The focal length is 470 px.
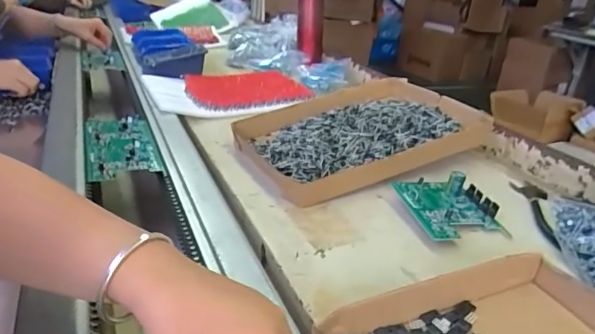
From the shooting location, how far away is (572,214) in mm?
490

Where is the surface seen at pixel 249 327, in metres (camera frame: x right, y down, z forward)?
(-0.026, 0.086, 0.252)

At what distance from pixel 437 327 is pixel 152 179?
42.4cm

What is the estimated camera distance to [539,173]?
66.0 centimetres

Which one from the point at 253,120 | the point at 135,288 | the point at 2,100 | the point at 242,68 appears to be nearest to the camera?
the point at 135,288

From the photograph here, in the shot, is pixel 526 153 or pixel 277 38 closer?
pixel 526 153

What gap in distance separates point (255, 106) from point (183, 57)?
333mm

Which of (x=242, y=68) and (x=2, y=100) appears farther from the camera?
(x=242, y=68)

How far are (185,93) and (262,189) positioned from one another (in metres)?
0.437

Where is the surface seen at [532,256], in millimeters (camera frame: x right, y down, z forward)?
(207, 79, 422)

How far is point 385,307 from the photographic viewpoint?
37.0 cm

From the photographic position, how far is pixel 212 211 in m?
0.521

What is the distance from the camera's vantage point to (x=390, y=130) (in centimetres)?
69.2

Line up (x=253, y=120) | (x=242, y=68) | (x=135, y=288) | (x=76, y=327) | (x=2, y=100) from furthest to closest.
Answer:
(x=242, y=68) → (x=2, y=100) → (x=253, y=120) → (x=76, y=327) → (x=135, y=288)

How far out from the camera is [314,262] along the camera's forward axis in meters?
0.475

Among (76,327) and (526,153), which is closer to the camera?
(76,327)

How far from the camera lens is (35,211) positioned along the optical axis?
29.6 centimetres

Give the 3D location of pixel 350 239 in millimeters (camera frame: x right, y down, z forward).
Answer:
(57, 79, 514)

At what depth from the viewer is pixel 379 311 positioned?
0.368m

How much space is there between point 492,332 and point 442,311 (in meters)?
0.040

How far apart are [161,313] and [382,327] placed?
7.39 inches

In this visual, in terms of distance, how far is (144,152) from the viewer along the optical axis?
69.2 cm

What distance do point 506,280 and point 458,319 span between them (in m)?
0.067
